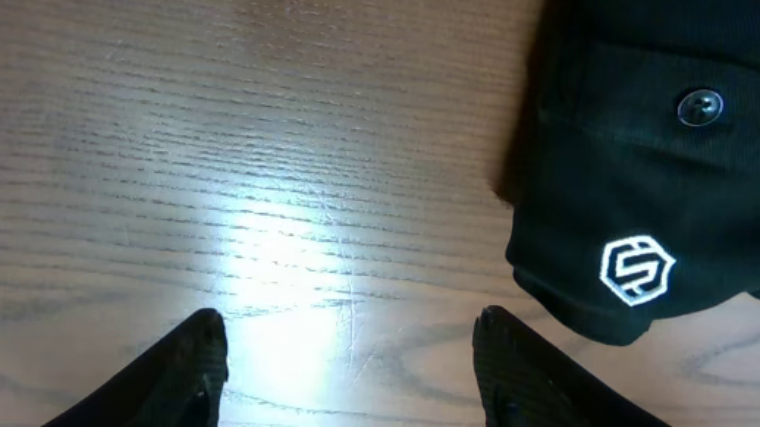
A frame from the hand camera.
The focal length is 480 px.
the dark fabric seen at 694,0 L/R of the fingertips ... Right.
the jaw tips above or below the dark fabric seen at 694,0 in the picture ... Below.
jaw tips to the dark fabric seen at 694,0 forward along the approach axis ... 0.074 meters.
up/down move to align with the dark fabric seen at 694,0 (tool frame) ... Up: 0.054 meters.
